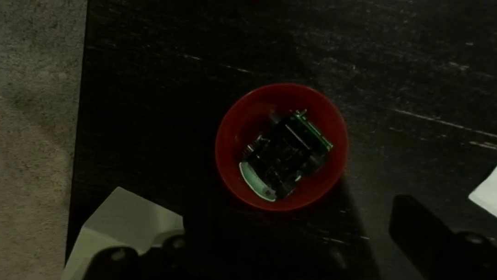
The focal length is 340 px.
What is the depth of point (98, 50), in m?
0.320
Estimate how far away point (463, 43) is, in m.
0.312
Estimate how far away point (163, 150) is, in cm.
35.1
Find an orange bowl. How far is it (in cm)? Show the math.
Position in the image: (232, 133)
Edges: (214, 147), (347, 147)
Apparent size = 347 - 214 = 133 px
Actual size ≈ 12.0 cm
Distance from the camera = focal length * actual size / apparent size = 340 * 12.0 / 133 = 30.7 cm
